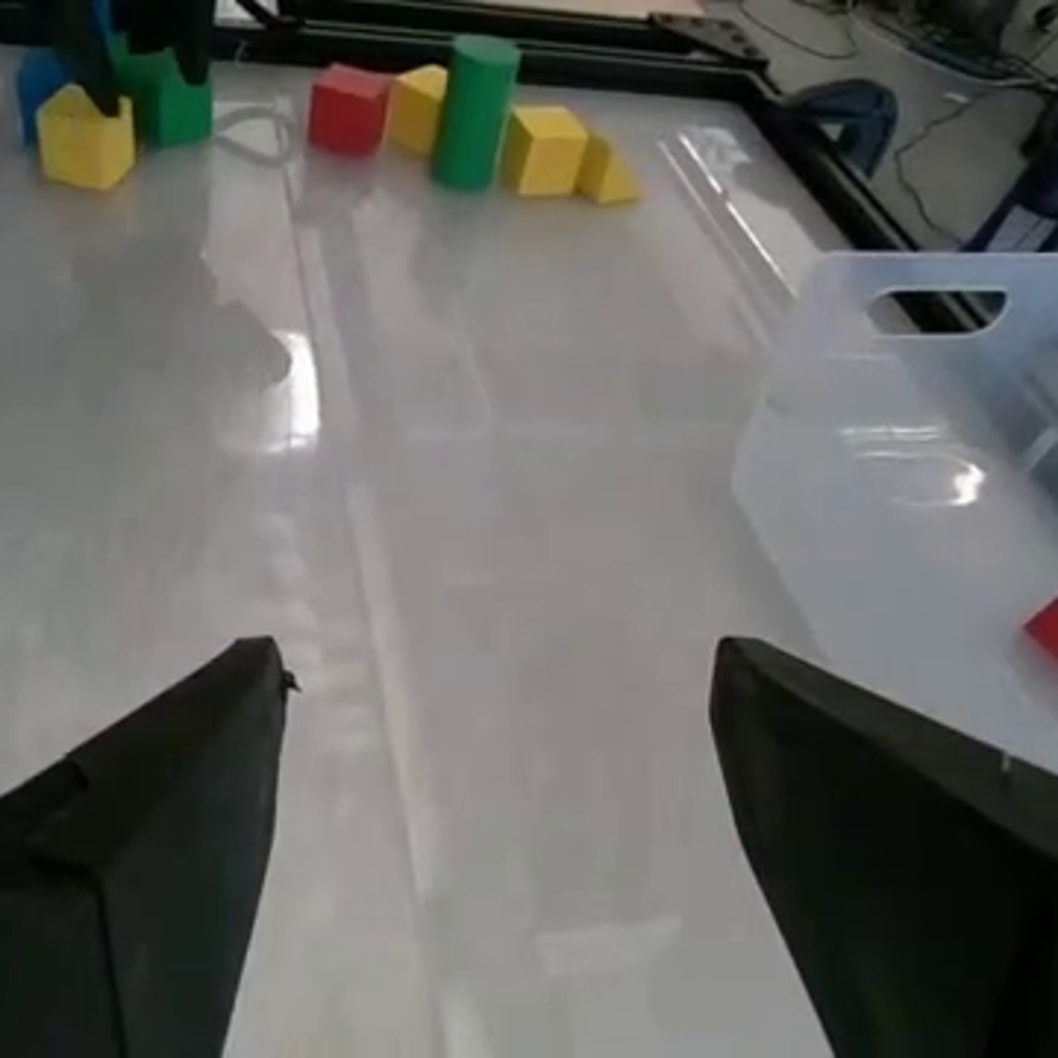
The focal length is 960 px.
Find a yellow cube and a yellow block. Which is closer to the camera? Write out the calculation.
Yellow cube: at (89, 148), depth ≈ 40.7 cm
Yellow block: at (548, 136), depth ≈ 45.5 cm
Depths: 40.7 < 45.5
Closer: yellow cube
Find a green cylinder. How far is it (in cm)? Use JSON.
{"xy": [480, 77], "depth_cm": 42.8}
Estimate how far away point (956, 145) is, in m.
2.717
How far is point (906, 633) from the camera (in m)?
0.304
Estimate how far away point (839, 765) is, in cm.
8.0
